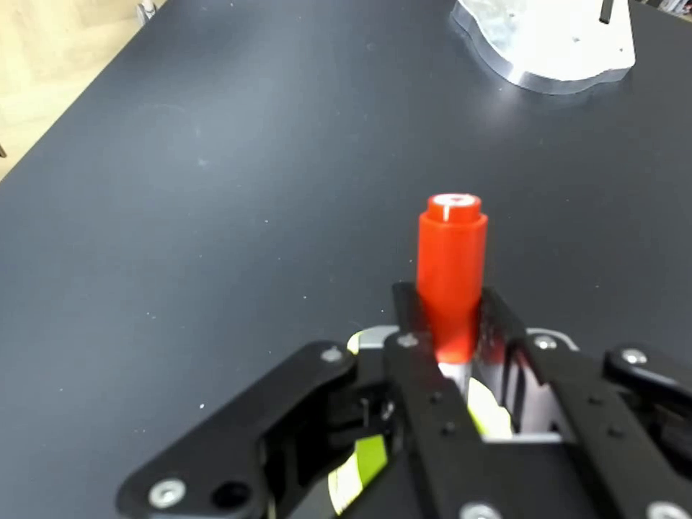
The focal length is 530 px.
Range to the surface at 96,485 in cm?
30.6cm
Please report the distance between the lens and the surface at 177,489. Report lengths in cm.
8.3cm
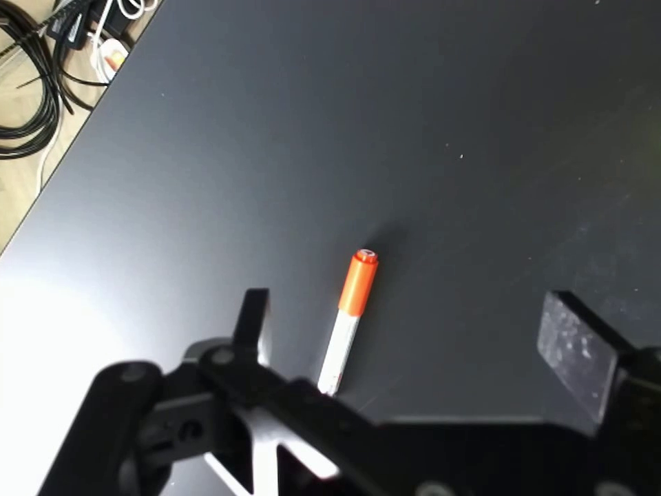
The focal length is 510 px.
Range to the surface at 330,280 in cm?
38.5cm
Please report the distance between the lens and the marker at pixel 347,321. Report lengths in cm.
38.1cm
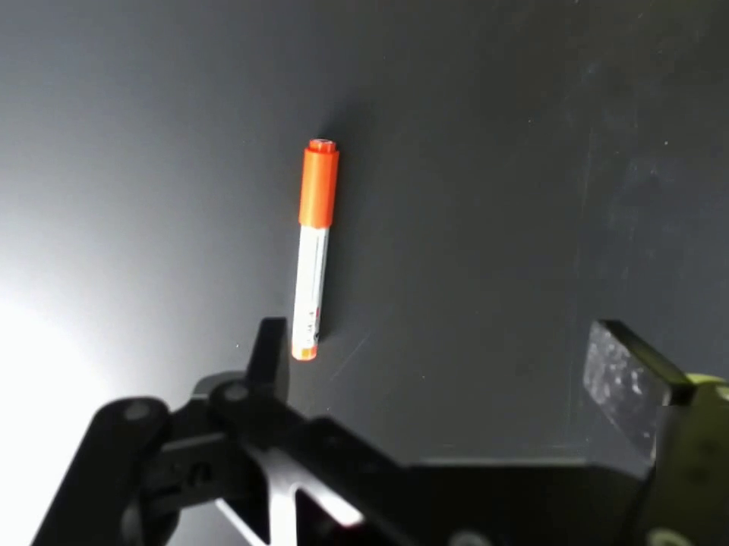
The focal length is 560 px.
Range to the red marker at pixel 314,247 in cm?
33.1cm
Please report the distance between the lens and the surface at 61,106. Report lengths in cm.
29.6cm
